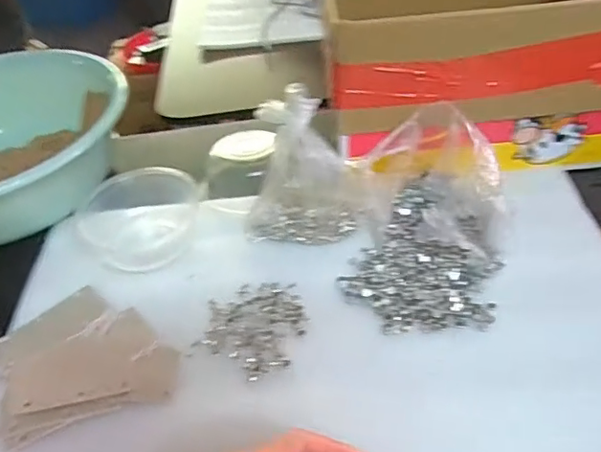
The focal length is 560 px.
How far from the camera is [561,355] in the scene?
0.404m

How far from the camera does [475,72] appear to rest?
508 millimetres

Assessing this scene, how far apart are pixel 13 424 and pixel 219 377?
0.144 m

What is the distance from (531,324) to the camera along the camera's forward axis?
0.431m

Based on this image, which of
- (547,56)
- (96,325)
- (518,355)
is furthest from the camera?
(547,56)

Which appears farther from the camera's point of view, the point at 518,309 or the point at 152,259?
the point at 152,259

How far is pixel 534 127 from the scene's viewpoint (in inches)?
21.81

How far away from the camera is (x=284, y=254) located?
1.696 ft

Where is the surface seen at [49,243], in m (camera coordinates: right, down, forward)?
(-0.242, 0.017, 0.540)

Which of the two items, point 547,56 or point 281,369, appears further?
point 547,56

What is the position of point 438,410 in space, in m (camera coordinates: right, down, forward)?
(0.096, 0.128, 0.392)

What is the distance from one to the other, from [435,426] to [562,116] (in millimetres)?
332

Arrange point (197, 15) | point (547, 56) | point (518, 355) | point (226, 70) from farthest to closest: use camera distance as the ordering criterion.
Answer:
point (197, 15) → point (226, 70) → point (547, 56) → point (518, 355)

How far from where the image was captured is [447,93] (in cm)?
51.6

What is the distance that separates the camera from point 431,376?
0.410 m

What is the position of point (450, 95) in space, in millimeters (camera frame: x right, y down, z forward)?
(138, -120, 518)

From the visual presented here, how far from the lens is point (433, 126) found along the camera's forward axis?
0.494 metres

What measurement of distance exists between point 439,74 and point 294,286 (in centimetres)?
22.9

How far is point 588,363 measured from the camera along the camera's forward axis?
0.396 m

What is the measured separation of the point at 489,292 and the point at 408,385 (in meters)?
0.110

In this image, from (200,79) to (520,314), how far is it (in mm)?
668

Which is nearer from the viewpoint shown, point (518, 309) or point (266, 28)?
point (518, 309)

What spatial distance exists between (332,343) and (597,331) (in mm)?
197
